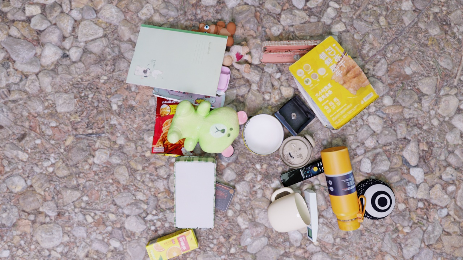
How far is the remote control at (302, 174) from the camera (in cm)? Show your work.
Opposite edges: (281, 181), (322, 165)
Physical span across the view ≈ 13.1 cm
Span in the image = √((322 − 281)² + (181 − 165)²) = 44 px
Focal length ≈ 330 px
Depth = focal length × physical span / span in the image = 330 × 13.1 / 44 = 98.2 cm
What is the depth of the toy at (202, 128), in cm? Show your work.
Opposite edges: (172, 118), (237, 136)
Physical span across the view ≈ 18.2 cm
Span in the image = √((237 − 172)² + (136 − 118)²) = 67 px
Depth = focal length × physical span / span in the image = 330 × 18.2 / 67 = 89.6 cm
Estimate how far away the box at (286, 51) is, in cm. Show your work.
Opposite edges: (261, 43), (320, 42)
Physical span across the view ≈ 17.2 cm
Span in the image = √((320 − 261)² + (43 − 42)²) = 59 px
Depth = focal length × physical span / span in the image = 330 × 17.2 / 59 = 96.2 cm
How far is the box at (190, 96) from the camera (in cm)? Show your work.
Opposite edges: (153, 94), (230, 70)
Physical span across the view ≈ 23.0 cm
Span in the image = √((230 − 153)² + (94 − 70)²) = 81 px
Depth = focal length × physical span / span in the image = 330 × 23.0 / 81 = 93.7 cm
